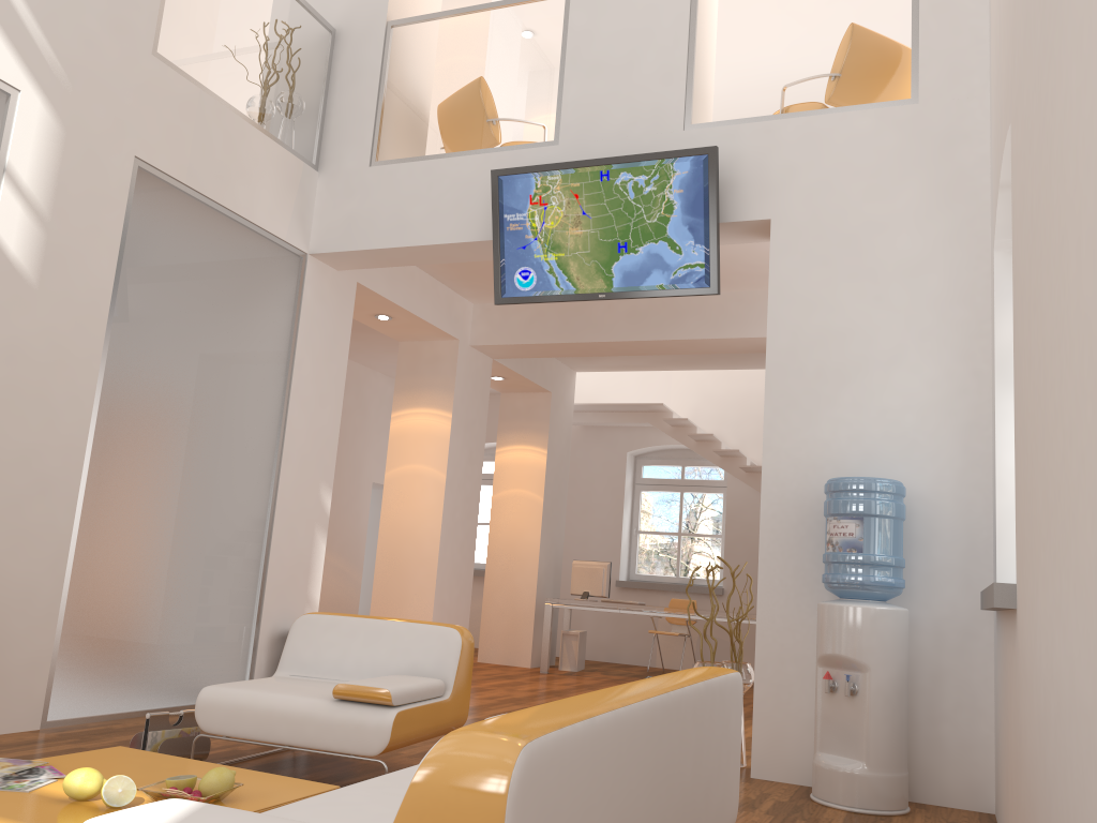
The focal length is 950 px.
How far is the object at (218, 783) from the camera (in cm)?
290.8
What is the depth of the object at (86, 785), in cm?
279.8
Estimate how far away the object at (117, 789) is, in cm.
274.8
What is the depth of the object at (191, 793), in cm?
286.0
